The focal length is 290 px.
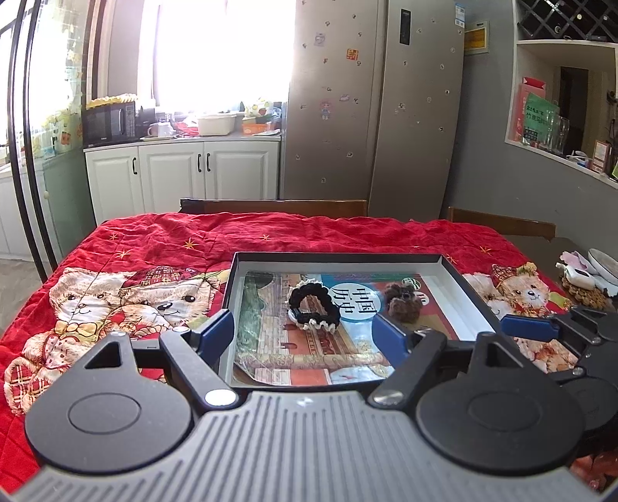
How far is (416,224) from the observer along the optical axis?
24.08 inches

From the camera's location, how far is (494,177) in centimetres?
115.6

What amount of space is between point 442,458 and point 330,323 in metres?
0.268

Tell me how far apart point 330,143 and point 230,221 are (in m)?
0.917

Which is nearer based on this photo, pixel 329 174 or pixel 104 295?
pixel 104 295

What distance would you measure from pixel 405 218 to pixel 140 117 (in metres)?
1.765

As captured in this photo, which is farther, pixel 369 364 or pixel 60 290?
pixel 60 290

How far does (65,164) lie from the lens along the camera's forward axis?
1419 mm

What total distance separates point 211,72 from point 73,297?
6.553 feet

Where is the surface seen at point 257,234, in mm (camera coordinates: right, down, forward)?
(-86, -19, 510)

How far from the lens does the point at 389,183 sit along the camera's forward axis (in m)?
1.431

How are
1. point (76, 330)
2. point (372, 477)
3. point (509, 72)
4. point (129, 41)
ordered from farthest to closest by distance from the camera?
point (129, 41), point (509, 72), point (76, 330), point (372, 477)

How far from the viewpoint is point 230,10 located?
4.996ft

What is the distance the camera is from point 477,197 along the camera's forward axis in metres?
1.295

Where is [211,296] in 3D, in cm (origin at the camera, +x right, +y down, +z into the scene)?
(-12.5, 6.8, 36.3)

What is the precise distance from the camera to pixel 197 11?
1.493m

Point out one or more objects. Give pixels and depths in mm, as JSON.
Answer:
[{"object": "red teddy-bear blanket", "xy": [135, 270], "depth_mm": 386}, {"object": "brown fuzzy hair clip", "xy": [404, 301], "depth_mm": 325}, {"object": "black-and-white scrunchie", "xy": [313, 305], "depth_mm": 354}, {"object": "history textbook", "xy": [301, 348], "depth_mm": 291}, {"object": "shallow black box", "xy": [340, 257], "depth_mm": 409}]

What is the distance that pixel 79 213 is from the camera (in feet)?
5.371
